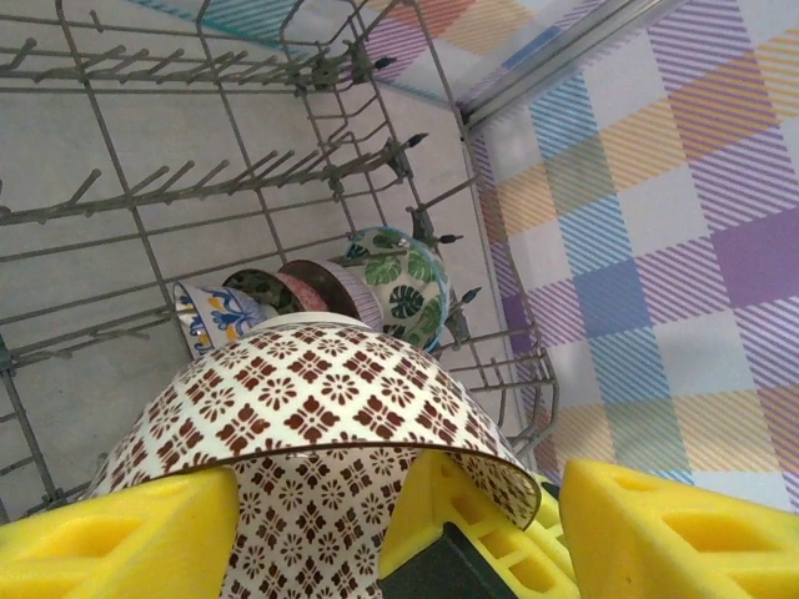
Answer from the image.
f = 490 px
[request] The green-leaf bowl seen at [406, 287] — left of the gripper or not? (Y/N)
[reply] N
[request] How far off is the green-leaf bowl seen at [406, 287] from whoever took this picture (cm)? Round it. Tell me briefly.
[reply] The green-leaf bowl seen at [406, 287] sits about 49 centimeters away.
